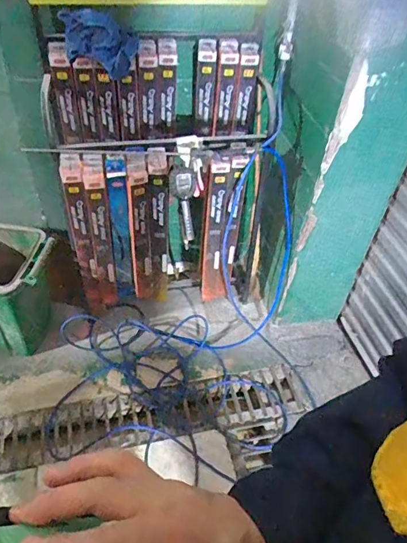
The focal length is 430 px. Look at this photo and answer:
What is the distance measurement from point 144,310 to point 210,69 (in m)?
1.036

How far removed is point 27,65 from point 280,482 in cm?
149.0

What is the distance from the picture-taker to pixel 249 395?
175.2cm

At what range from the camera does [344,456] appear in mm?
329

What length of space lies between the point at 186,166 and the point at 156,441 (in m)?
0.943

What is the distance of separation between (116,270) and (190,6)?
3.112 feet

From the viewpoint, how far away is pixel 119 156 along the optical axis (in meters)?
1.341

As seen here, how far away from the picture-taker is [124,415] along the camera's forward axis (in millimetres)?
1666

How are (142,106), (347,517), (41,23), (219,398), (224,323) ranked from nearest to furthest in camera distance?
(347,517)
(41,23)
(142,106)
(219,398)
(224,323)

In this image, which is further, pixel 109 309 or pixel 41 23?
pixel 109 309

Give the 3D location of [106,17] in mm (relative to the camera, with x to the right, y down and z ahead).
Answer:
(-296, -775, 1314)

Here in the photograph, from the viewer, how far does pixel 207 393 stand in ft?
5.681

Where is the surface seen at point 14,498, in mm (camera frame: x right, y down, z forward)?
(-594, 715, 1374)

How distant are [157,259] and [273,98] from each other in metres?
0.742

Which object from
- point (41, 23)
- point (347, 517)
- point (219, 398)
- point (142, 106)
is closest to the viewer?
point (347, 517)

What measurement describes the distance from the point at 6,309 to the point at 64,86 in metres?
0.803

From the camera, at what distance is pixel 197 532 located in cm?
27.0

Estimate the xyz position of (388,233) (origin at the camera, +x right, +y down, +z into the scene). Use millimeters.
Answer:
(712, -146, 1663)

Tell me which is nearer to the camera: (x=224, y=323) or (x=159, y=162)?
(x=159, y=162)

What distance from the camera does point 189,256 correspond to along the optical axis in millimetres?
2234

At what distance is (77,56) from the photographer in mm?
1331

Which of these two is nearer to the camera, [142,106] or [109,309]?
[142,106]

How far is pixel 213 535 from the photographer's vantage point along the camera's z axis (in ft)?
0.885
